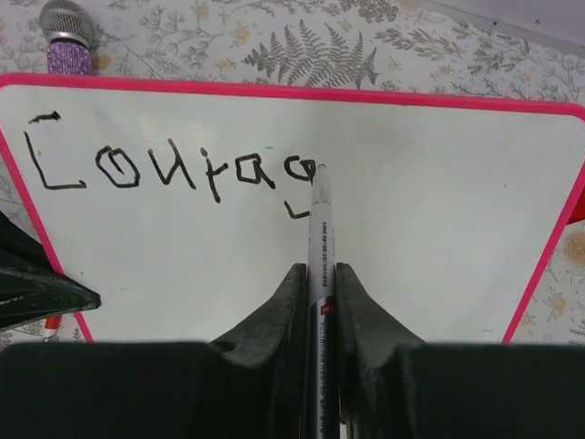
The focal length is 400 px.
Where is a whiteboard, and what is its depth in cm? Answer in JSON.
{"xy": [458, 171], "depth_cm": 23.7}
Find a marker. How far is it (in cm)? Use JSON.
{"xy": [326, 384], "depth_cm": 10.1}
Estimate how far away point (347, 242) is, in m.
0.268
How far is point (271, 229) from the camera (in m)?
0.262
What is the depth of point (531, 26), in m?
0.479
